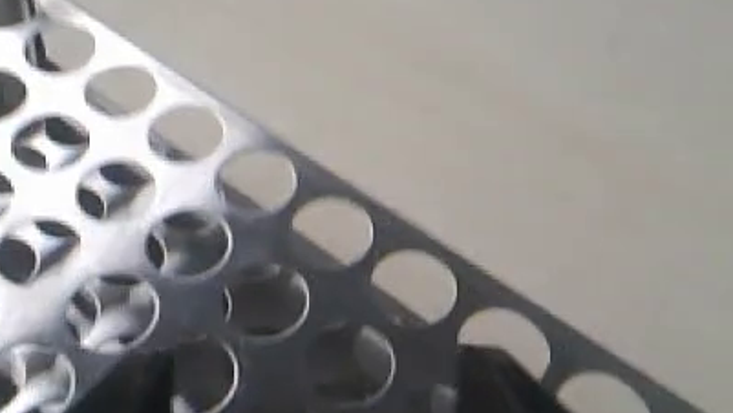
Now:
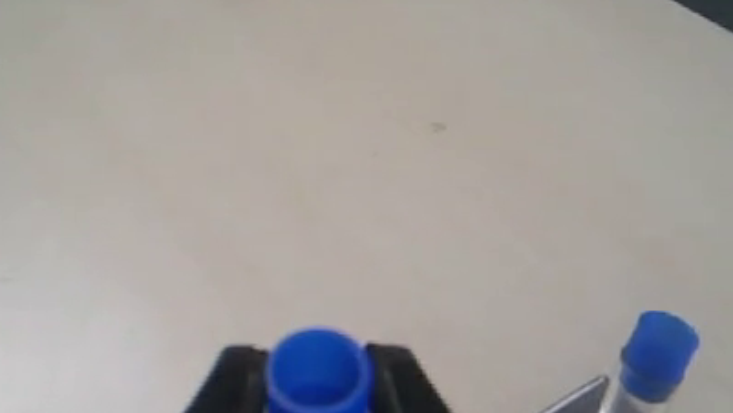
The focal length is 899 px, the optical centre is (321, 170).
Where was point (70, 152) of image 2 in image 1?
out of view
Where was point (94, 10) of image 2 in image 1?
out of view
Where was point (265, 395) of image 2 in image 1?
on the gripper
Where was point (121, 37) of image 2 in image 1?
out of view
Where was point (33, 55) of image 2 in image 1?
out of view
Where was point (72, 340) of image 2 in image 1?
out of view
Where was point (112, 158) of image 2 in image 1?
out of view
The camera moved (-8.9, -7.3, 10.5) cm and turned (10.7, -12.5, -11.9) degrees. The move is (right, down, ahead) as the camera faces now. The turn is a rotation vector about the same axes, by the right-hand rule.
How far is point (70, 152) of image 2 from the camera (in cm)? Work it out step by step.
In image 1: out of view, so can't triangulate
Depth ~ 39.8 cm
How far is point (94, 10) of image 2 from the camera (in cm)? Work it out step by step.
In image 1: out of view, so can't triangulate
Depth ~ 48.8 cm
